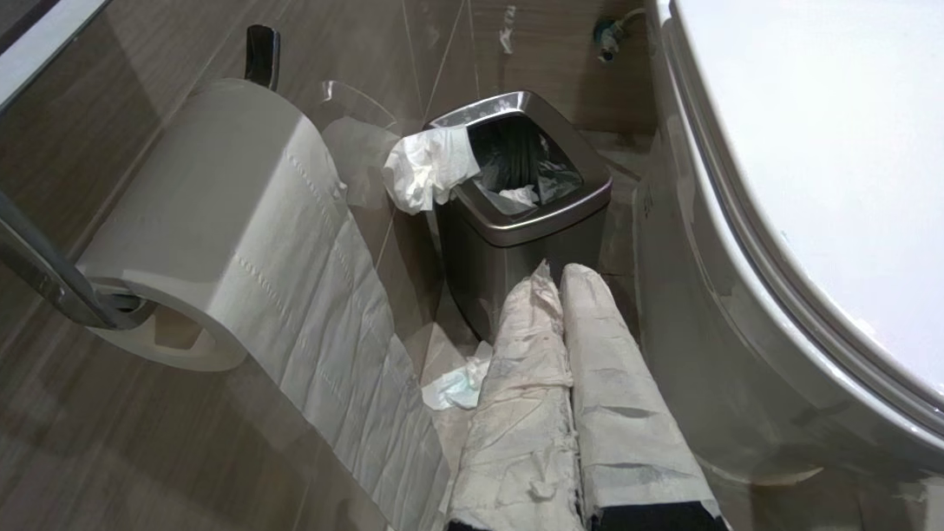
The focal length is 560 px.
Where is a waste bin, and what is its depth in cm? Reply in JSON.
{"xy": [500, 232], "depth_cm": 65.1}
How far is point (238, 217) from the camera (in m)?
0.211
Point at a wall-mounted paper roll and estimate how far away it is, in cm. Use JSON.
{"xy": [230, 241], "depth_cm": 20.6}
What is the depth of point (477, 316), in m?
0.852
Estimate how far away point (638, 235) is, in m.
0.945
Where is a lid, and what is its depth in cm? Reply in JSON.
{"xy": [878, 109], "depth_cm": 45.6}
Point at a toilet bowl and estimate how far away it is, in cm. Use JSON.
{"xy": [847, 196], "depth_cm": 41.5}
